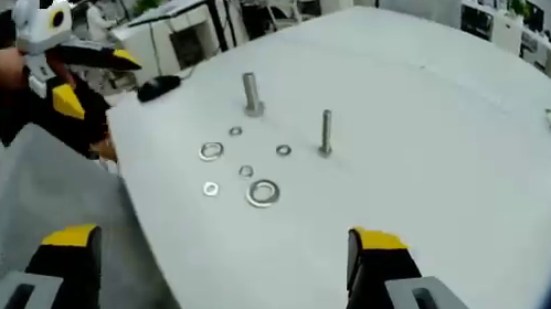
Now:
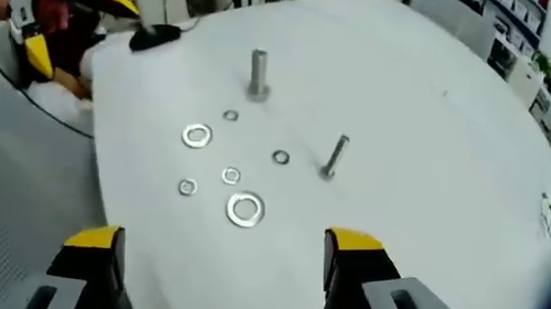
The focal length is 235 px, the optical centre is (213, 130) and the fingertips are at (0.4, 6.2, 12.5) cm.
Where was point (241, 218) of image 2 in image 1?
[260, 201]
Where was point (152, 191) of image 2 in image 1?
[180, 200]
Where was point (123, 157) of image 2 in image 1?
[150, 182]
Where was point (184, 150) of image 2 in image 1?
[202, 164]
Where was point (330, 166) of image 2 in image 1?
[325, 143]
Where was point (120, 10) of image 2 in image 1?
[126, 64]
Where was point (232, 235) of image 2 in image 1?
[254, 216]
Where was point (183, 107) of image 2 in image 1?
[194, 134]
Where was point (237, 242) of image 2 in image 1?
[259, 221]
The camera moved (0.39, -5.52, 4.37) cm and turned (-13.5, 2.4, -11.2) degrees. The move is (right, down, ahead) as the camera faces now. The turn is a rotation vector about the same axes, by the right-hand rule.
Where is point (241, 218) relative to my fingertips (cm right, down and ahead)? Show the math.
Match in image 1: (260, 201)
Lens distortion: small
Without the rotation = (260, 201) rotated by (13.5, -2.4, 11.2) degrees = (239, 150)
Shift in y = 150 - 218 = -68 px
Pixels from centre = 150 - 130 = 20 px
Depth = (focal length * move down - pixels from centre * move ahead) / shift = (235 * (-5.52) - 20 * 4.37) / (-68) = (-1297.2 - 87.4) / (-68) = -1384.6 / (-68) = 20.4 cm
Right of the camera ≈ 2.6 cm
Down from the camera ≈ 8.1 cm
Offset = (right, down, depth) - fingertips = (2.6, 8.1, 20.4) - (0.4, 6.2, 12.5) = (2.2, 1.9, 7.9) cm
Between the fingers? no
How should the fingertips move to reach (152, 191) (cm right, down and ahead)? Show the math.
Match in image 1: (180, 200)
Lens distortion: small
Without the rotation = (180, 200) rotated by (13.5, -2.4, 11.2) degrees = (164, 135)
Shift in y = 135 - 191 = -56 px
Pixels from centre = 135 - 130 = 5 px
Depth = (focal length * move down - pixels from centre * move ahead) / shift = (235 * (-5.52) - 5 * 4.37) / (-56) = (-1297.2 - 21.85) / (-56) = -1319.05 / (-56) = 23.6 cm
Right of the camera ≈ -6.4 cm
Down from the camera ≈ 6.4 cm
Offset = (right, down, depth) - fingertips = (-6.4, 6.4, 23.6) - (0.4, 6.2, 12.5) = (-6.8, 0.2, 11.1) cm
Between the fingers? no
